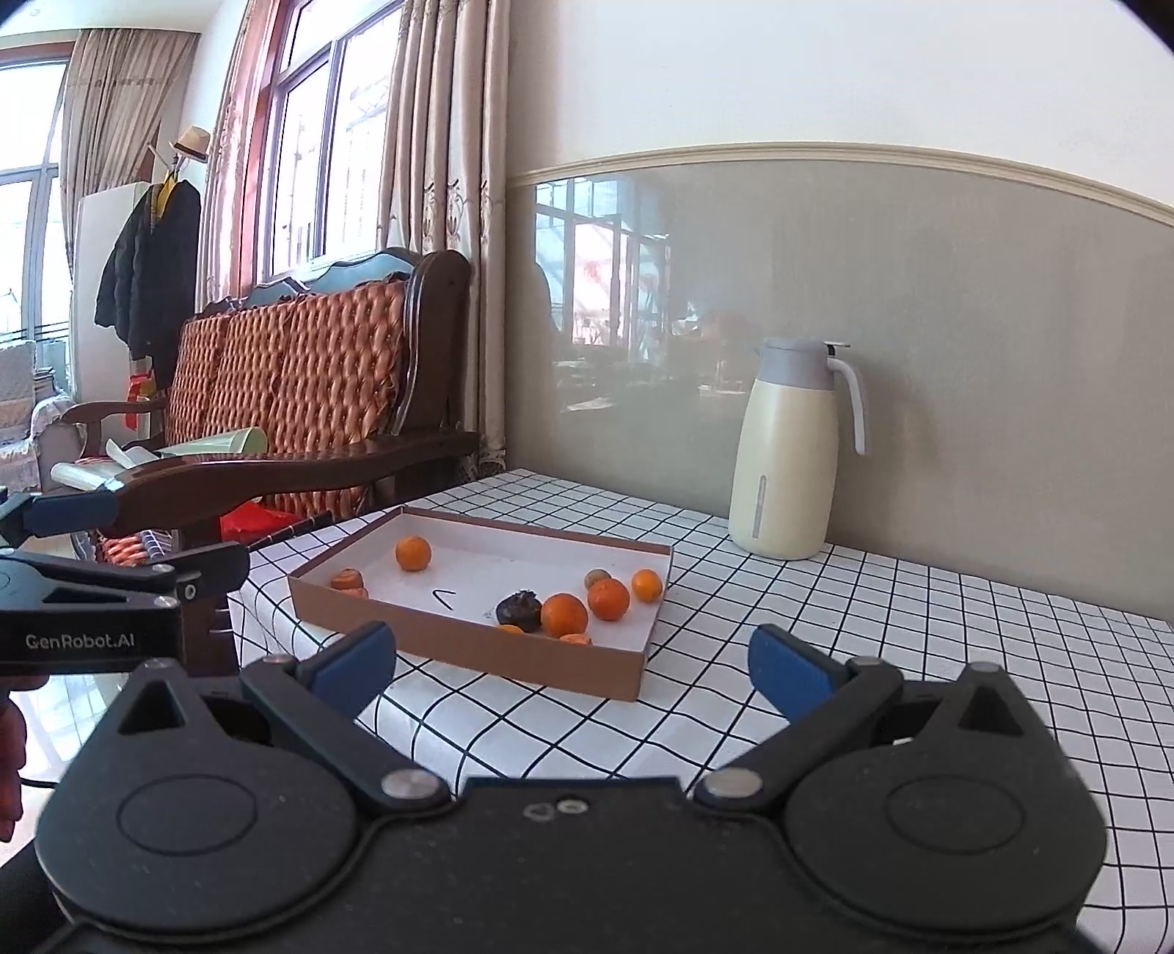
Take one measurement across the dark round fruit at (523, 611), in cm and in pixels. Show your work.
Actual size ≈ 4.2 cm
Edges: (494, 611), (541, 611)
Size in the image = 541 − 494 = 47 px
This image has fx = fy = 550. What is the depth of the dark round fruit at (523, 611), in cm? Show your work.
Depth = focal length × actual size / size in the image = 550 × 4.2 / 47 = 49.1 cm
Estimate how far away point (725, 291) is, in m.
0.750
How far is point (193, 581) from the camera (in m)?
0.152
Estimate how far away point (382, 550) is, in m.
0.609
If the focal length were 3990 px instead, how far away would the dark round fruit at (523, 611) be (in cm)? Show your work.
Depth = focal length × actual size / size in the image = 3990 × 4.2 / 47 = 356.6 cm
